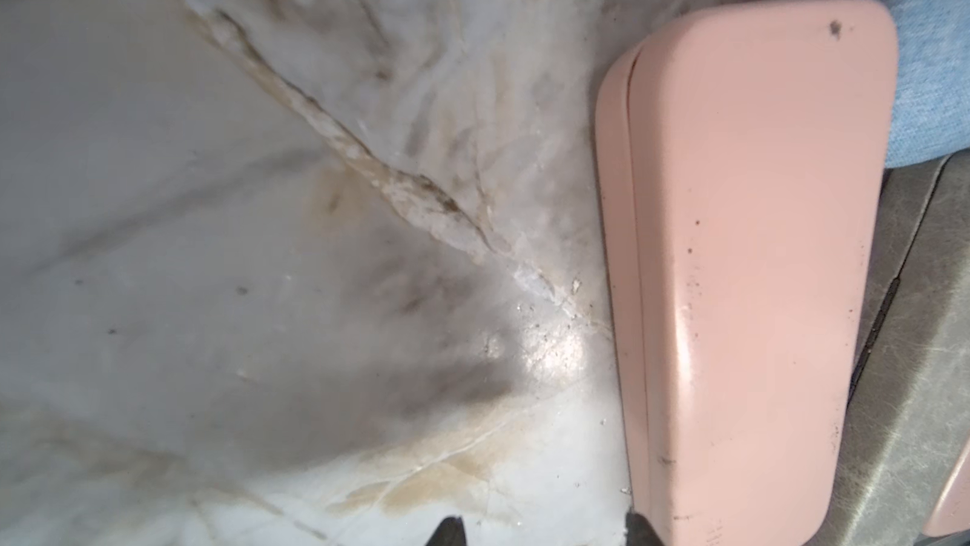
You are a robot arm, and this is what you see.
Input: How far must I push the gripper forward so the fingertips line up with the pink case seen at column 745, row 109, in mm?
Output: 29 mm.
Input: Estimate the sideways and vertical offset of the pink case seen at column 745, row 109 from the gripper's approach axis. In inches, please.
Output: Right: 1.6 in and up: 3.3 in.
